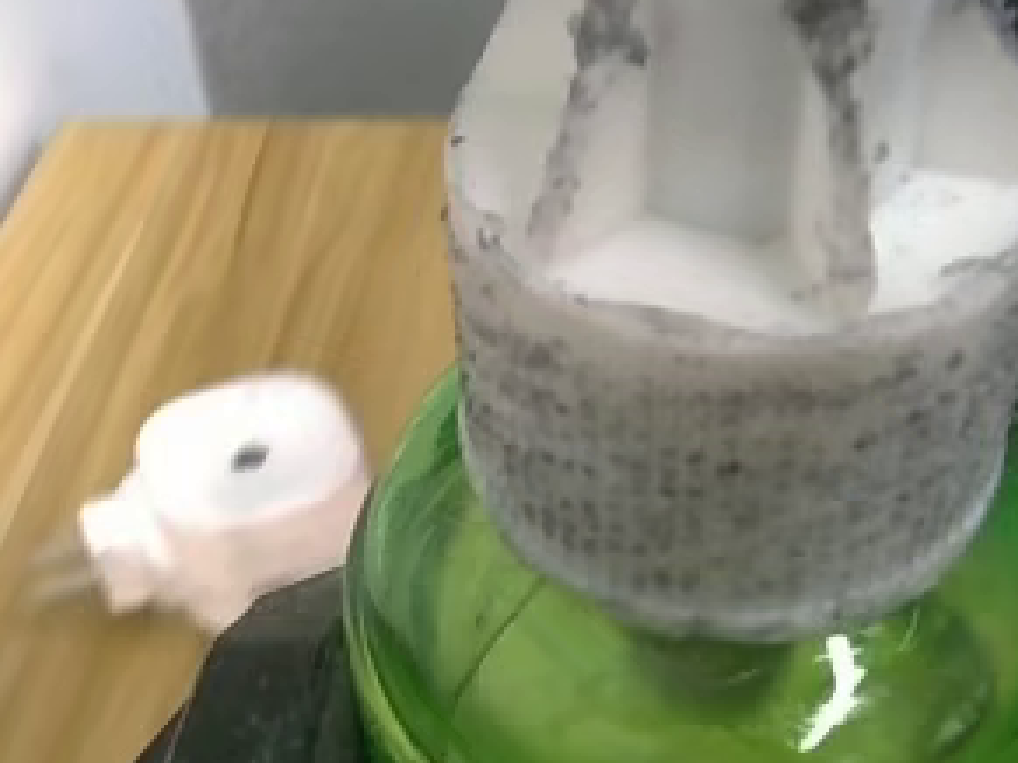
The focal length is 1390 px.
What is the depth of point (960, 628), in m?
0.07
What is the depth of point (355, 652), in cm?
7.6
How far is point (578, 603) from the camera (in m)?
0.06
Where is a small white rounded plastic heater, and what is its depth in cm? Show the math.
Location: (222, 495)
Opposite edges: (86, 577), (354, 426)
Size in the image = sqrt((354 - 86)**2 + (577 - 426)**2) = 308 px
Physical size ~ 7.5 cm
Depth = focal length * physical size / size in the image = 1390 * 7.5 / 308 = 33.8 cm
